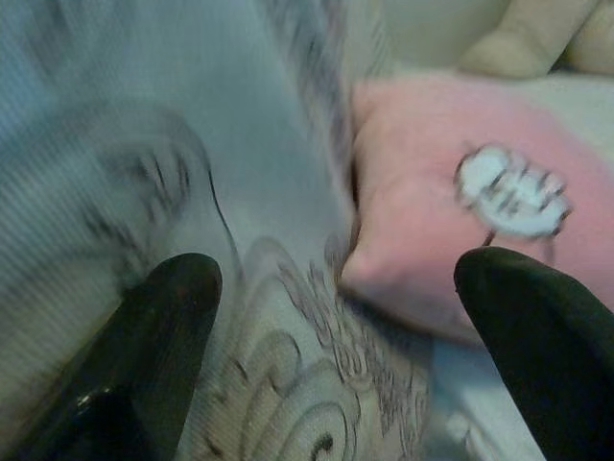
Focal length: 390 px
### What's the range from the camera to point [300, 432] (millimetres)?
Somewhere near 125 mm.

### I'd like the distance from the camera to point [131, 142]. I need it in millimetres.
Roughly 89 mm.

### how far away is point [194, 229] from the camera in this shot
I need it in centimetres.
Estimated at 10.9 cm.

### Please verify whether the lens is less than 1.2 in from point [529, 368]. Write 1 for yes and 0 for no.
0

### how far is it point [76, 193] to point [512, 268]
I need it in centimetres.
My estimate is 9.1 cm.

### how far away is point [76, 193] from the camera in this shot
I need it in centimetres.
Roughly 7.6 cm from the viewpoint.

